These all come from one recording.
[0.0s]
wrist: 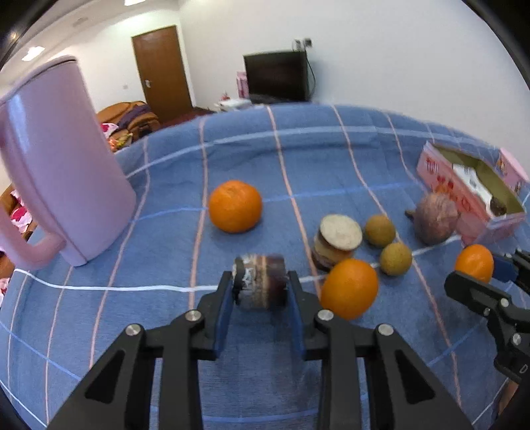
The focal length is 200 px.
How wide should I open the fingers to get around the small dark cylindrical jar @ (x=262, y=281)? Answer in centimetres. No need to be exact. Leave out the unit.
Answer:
3
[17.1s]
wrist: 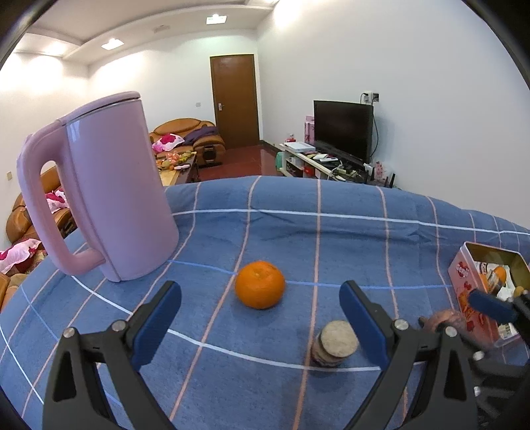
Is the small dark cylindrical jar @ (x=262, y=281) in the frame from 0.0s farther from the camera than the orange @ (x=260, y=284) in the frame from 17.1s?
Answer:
No
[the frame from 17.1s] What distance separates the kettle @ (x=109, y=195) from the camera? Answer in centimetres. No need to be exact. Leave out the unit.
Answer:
17
